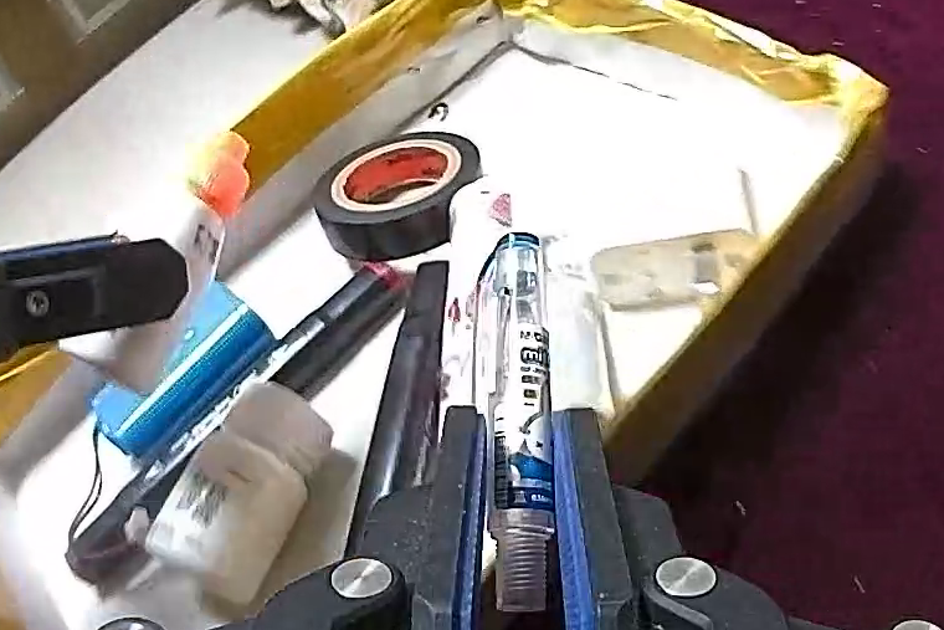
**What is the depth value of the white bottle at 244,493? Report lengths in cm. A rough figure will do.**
18

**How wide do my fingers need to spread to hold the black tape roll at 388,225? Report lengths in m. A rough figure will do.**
0.05

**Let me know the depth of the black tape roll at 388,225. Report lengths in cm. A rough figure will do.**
24

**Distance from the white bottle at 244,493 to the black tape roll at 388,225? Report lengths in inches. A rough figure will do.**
4

